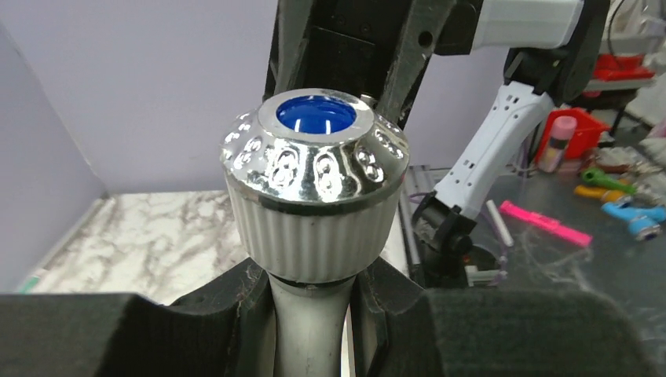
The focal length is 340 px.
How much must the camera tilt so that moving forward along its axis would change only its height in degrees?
~53 deg.
